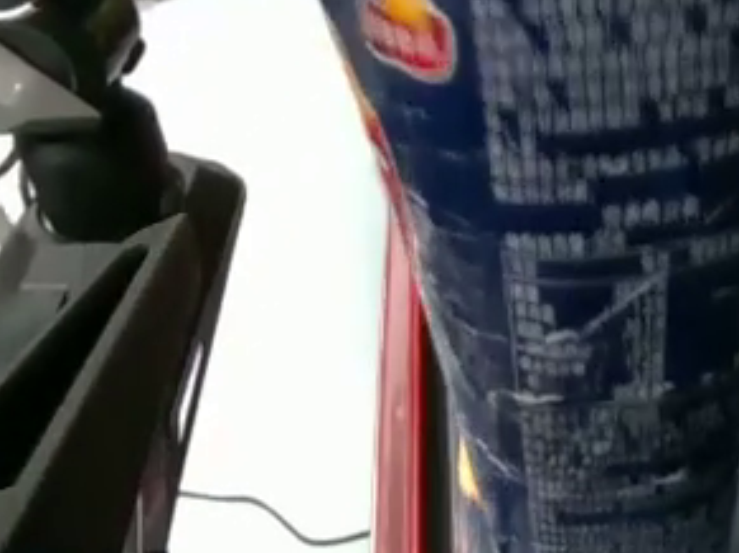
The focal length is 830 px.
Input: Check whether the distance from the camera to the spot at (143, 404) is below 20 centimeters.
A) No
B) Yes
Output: B) Yes
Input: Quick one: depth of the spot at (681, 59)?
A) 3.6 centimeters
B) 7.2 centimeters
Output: B) 7.2 centimeters
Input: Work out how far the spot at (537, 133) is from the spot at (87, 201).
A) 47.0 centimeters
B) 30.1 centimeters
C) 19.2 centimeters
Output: A) 47.0 centimeters
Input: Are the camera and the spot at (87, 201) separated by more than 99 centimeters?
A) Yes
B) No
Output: B) No
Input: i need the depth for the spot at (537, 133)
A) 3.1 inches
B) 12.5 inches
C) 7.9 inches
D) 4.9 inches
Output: A) 3.1 inches
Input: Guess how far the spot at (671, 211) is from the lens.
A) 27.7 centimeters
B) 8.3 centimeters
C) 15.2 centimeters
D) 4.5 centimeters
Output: B) 8.3 centimeters
